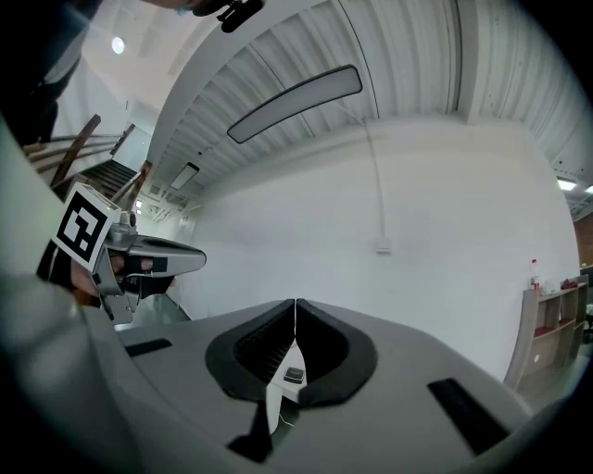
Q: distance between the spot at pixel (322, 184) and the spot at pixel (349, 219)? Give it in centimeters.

They're about 39.4 cm apart.

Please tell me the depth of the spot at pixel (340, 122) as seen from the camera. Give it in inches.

About 46.5 in from the camera.

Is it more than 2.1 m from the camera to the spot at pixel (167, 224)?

Yes.

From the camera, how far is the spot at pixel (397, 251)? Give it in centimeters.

About 69.8 cm from the camera.

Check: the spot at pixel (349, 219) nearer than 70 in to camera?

Yes.

